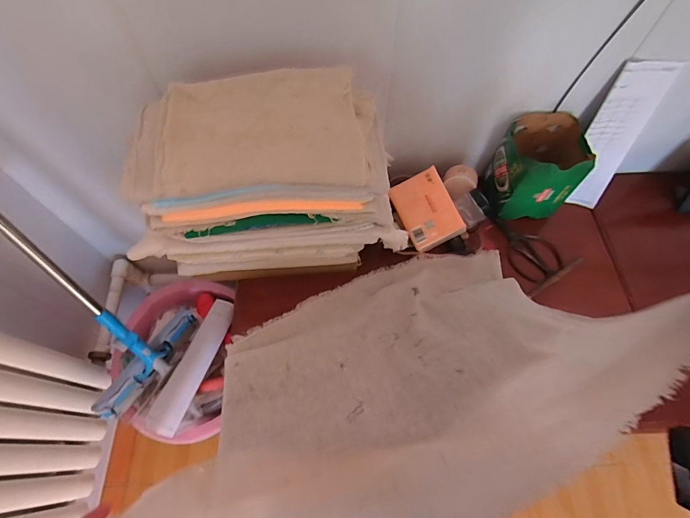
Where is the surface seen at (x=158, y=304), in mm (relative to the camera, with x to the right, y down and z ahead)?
(-520, 126, 1051)

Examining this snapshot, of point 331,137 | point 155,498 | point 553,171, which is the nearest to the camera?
point 331,137

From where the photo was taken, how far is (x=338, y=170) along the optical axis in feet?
1.674

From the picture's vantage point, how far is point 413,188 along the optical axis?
74.3cm

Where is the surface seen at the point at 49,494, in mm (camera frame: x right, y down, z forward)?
(-619, 493, 788)

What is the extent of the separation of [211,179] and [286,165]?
0.323ft

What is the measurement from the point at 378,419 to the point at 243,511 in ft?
0.834

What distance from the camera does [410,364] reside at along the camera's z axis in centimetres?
67.9

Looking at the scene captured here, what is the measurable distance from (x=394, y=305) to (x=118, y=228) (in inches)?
30.82

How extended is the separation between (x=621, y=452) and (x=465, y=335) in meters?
0.985

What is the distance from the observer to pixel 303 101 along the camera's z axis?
0.534 m

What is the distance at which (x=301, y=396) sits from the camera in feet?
2.177

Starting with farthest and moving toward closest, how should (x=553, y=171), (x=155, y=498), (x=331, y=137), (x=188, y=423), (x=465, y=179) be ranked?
(x=188, y=423) > (x=465, y=179) > (x=553, y=171) > (x=155, y=498) > (x=331, y=137)

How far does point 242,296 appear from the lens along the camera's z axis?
0.746 metres

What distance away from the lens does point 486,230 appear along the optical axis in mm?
798

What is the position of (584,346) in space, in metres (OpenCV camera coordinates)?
(0.344, 0.125, 0.541)

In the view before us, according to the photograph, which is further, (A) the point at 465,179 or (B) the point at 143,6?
(A) the point at 465,179

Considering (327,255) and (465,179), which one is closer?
(327,255)

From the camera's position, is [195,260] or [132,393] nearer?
[195,260]

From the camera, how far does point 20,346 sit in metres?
0.757

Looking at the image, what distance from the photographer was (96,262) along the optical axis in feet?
3.452

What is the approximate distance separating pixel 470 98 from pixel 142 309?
0.978m

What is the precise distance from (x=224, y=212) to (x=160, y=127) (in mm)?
147
